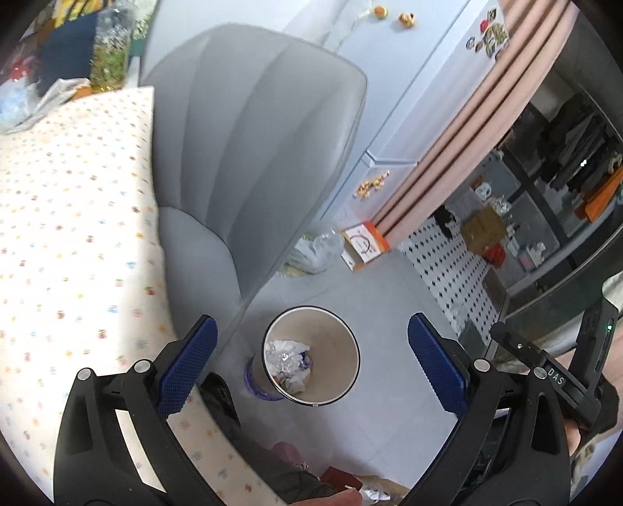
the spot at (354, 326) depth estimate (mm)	1079
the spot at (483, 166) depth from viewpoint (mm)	1980
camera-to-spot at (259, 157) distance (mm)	406
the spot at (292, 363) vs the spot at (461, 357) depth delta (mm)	603
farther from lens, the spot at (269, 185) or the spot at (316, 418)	spot at (316, 418)
